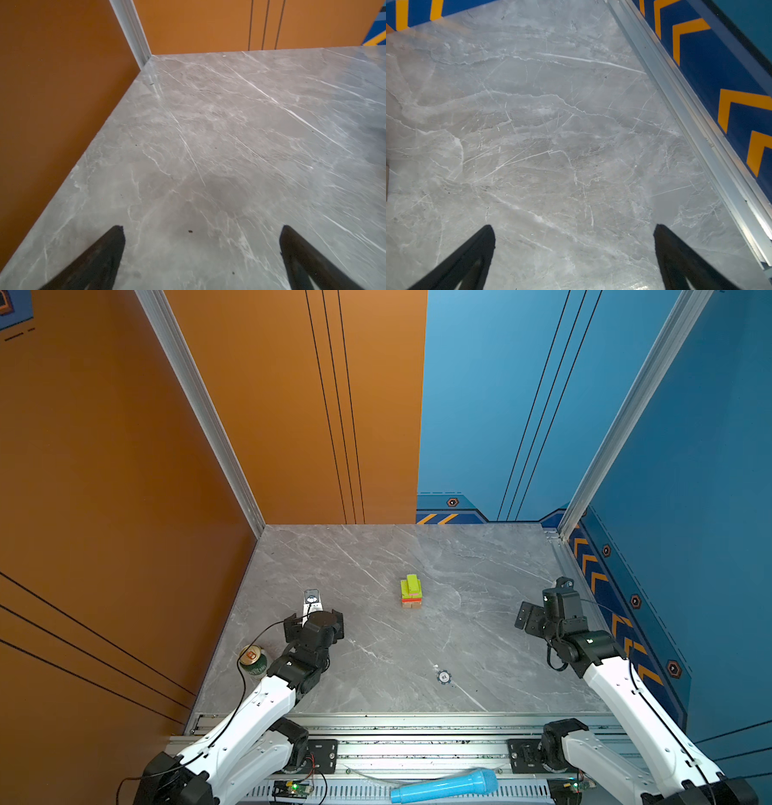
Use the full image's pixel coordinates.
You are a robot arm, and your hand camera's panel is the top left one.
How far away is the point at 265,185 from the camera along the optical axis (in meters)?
0.245

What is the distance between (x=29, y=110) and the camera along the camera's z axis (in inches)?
11.81

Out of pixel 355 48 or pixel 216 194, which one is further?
pixel 355 48

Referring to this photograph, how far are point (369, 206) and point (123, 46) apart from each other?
2.066 ft

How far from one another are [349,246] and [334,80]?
317 mm

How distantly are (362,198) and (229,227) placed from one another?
0.184m

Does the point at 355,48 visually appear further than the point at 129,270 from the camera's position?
Yes

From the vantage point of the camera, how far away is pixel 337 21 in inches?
14.47

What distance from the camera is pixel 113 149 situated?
349 mm

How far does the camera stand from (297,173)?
0.805 feet

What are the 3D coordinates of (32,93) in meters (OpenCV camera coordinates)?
(-0.284, -0.085, 0.303)

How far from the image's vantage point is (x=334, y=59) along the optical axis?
37.9cm

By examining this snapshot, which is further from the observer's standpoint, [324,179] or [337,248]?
[324,179]

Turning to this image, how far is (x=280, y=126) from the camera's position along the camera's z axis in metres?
0.300

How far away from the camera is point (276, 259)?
0.194 meters

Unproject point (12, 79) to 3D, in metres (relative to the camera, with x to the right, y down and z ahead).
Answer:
(-0.291, -0.099, 0.277)

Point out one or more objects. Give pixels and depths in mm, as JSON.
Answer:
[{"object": "orange wall", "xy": [38, 100], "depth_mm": 312}]

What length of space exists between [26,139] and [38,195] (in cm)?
9.9
